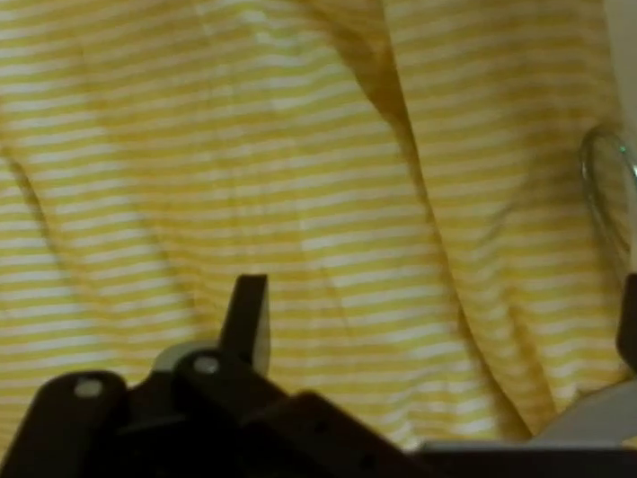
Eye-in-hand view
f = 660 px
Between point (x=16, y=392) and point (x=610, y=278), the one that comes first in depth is point (x=610, y=278).
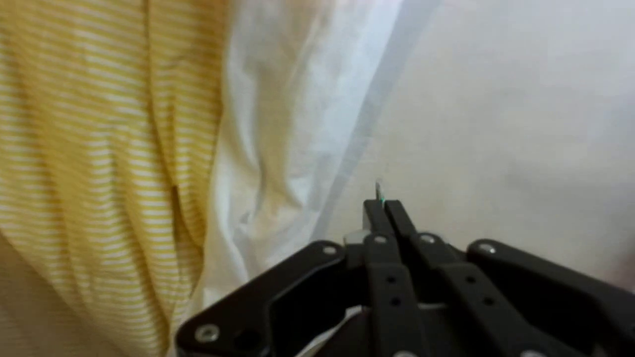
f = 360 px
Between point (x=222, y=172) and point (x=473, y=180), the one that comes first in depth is point (x=222, y=172).
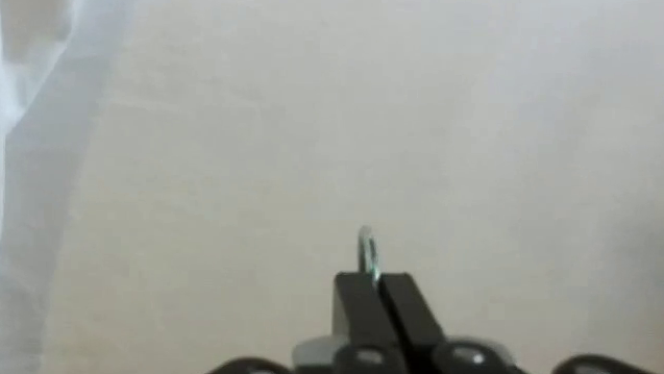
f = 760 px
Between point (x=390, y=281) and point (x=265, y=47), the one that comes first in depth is point (x=390, y=281).
